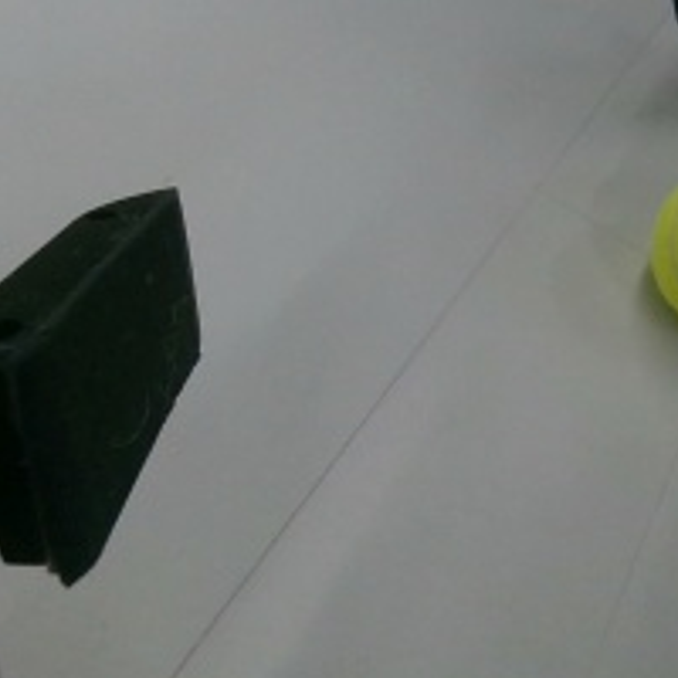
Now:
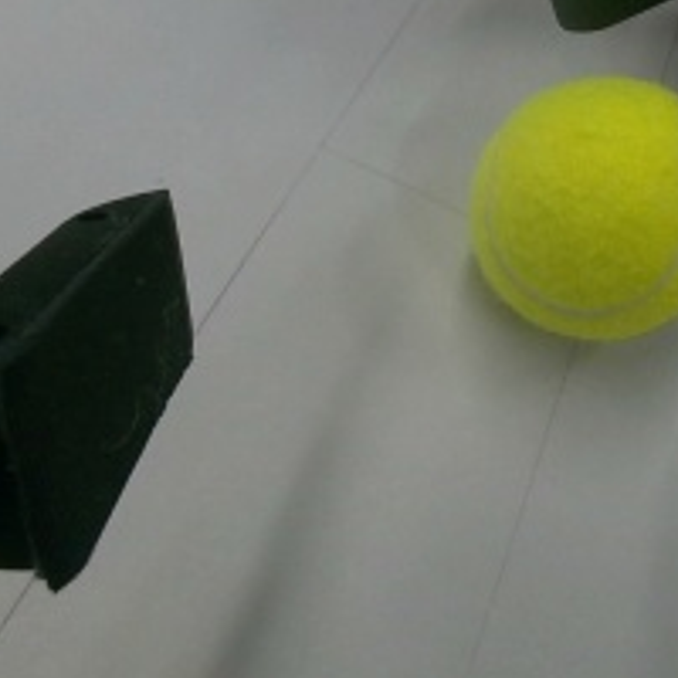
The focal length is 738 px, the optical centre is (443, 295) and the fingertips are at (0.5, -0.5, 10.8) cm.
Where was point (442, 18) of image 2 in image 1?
[623, 110]
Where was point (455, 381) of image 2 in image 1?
[631, 361]
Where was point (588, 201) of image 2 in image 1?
out of view
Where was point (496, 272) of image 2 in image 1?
[672, 282]
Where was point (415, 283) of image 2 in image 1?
[602, 291]
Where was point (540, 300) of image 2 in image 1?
out of view
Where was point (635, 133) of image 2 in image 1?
out of view
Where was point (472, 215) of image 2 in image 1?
[653, 243]
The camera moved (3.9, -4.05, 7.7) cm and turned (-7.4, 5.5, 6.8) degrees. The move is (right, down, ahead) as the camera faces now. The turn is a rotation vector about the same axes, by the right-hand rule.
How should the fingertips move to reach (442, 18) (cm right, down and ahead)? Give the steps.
In image 1: (623, 110)
Lens distortion: small
Without the rotation = (623, 110) rotated by (7.4, -5.5, -6.8) degrees = (526, -8)
Parallax in x = 526 - 442 = 84 px
Pixels from centre = 526 - 443 = 83 px
Depth = (focal length * move right - pixels from centre * move ahead) / parallax = (738 * 3.9 - 83 * 7.7) / 84 = (2878.2 - 639.1) / 84 = 2239.1 / 84 = 26.7 cm
Right of the camera = (x - centre x) * depth / focal length = (442 - 443) * 26.7 / 738 = 0.0 cm
Down from the camera = (y - centre y) * depth / focal length = (18 - 295) * 26.7 / 738 = -10.0 cm
From the fingertips = (right, down, depth) - fingertips = (0.0, -10.0, 26.7) - (0.5, -0.5, 10.8) = (-0.5, -9.5, 15.9) cm
Would the fingertips close on that exact spot? no
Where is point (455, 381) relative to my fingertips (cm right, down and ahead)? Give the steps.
In image 1: (631, 361)
Lens distortion: small
Without the rotation = (631, 361) rotated by (7.4, -5.5, -6.8) degrees = (558, 247)
Parallax in y = 247 - 381 = -134 px
Pixels from centre = 247 - 295 = -48 px
Depth = (focal length * move down - pixels from centre * move ahead) / parallax = (738 * (-4.05) - (-48) * 7.7) / (-134) = (-2988.9 - (-369.6)) / (-134) = -2619.3 / (-134) = 19.5 cm
Right of the camera = (x - centre x) * depth / focal length = (455 - 443) * 19.5 / 738 = 0.3 cm
Down from the camera = (y - centre y) * depth / focal length = (381 - 295) * 19.5 / 738 = 2.3 cm
From the fingertips = (right, down, depth) - fingertips = (0.3, 2.3, 19.5) - (0.5, -0.5, 10.8) = (-0.2, 2.8, 8.7) cm
Would the fingertips close on that exact spot? no
